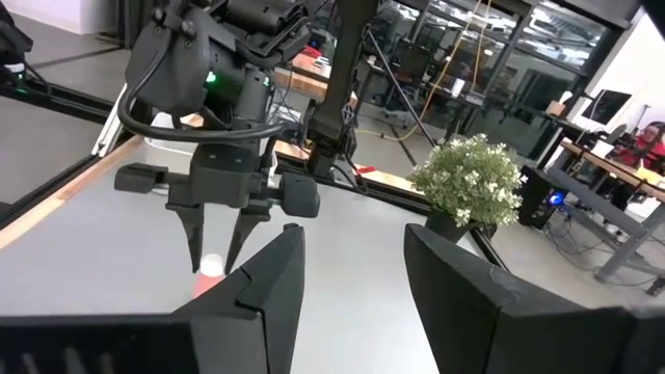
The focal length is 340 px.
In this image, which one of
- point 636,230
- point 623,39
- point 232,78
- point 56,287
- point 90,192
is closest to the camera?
point 232,78

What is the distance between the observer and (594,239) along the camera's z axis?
9.992 ft

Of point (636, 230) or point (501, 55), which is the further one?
point (501, 55)

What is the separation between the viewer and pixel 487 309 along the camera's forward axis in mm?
62

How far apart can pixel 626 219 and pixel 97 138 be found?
131.39 inches

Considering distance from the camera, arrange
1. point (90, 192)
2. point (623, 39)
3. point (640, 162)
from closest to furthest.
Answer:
point (90, 192) < point (640, 162) < point (623, 39)

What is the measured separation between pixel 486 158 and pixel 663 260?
134.53 inches

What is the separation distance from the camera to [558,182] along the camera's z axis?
3.085 metres

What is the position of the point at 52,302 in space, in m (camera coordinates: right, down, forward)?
(-0.260, 0.111, 0.314)

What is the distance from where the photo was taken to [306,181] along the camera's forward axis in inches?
13.24

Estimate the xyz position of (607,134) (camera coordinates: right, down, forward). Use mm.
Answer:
(2543, -453, 3071)

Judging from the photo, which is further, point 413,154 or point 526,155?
point 526,155

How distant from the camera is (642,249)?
2.675 meters

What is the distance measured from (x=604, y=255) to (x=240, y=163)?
146.93 inches

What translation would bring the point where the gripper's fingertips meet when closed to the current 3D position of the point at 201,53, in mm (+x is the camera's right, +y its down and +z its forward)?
(-95, -104, 112)

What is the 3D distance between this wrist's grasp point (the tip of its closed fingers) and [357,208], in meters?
0.562

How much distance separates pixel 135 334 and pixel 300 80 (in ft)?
5.357

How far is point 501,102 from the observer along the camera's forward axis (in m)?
4.419

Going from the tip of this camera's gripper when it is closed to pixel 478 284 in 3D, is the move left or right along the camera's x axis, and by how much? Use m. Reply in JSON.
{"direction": "right", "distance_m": 0.019}

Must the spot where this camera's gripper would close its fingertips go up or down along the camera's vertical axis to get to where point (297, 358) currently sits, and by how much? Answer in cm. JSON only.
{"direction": "down", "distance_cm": 16.3}

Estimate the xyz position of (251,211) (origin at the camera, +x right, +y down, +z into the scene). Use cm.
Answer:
(-7.3, 2.6, 31.8)

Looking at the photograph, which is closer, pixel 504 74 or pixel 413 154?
pixel 413 154

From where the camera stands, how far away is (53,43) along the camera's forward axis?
2984mm

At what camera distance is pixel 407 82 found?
3.702 meters

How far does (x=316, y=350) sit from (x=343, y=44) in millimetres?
443

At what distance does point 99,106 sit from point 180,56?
1.775 ft

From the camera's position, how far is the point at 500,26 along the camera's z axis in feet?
13.292
